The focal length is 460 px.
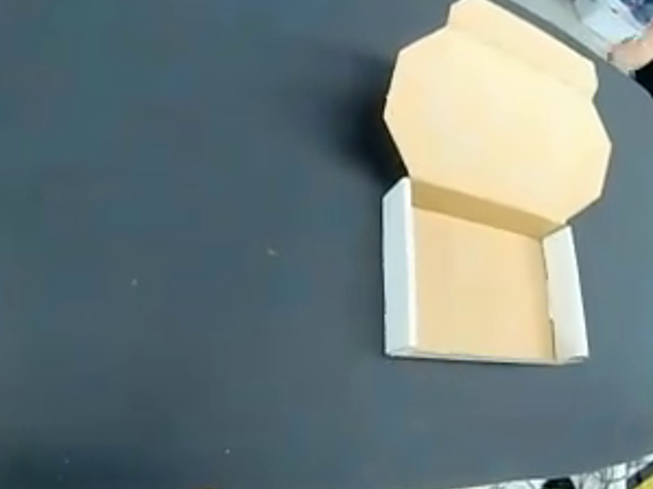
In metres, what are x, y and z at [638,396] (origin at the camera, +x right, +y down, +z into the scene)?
(0.382, 0.172, 0.448)

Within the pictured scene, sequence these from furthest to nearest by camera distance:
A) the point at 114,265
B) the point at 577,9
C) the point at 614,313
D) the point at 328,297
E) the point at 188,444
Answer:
the point at 577,9 → the point at 614,313 → the point at 328,297 → the point at 114,265 → the point at 188,444

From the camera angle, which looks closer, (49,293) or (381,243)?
(49,293)

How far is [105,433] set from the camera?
0.874 feet

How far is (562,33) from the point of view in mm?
672

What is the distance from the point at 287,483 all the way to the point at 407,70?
32.5 centimetres

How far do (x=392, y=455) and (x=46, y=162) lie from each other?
35.9cm

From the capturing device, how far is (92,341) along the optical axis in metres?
0.28

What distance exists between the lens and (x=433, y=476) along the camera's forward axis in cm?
33.1

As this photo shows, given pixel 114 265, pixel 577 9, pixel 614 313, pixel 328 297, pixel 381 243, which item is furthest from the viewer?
pixel 577 9

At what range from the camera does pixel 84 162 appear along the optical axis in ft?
1.07

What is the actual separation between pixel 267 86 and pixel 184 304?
0.21m

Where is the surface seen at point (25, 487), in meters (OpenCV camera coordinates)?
(-0.213, 0.148, 0.232)

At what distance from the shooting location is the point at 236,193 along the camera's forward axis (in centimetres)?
36.0

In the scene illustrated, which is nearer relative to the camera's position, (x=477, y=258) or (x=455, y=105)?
(x=455, y=105)

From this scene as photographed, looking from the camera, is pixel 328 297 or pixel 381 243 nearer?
pixel 328 297

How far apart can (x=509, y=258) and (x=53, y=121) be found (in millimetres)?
438

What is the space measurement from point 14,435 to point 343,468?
24.4cm

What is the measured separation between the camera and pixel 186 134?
0.36 meters

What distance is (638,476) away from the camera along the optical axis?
53.45 inches

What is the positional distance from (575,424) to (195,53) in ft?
1.71

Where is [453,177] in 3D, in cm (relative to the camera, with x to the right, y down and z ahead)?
(10.6, -6.0, 38.4)

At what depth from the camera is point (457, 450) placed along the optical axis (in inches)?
13.58
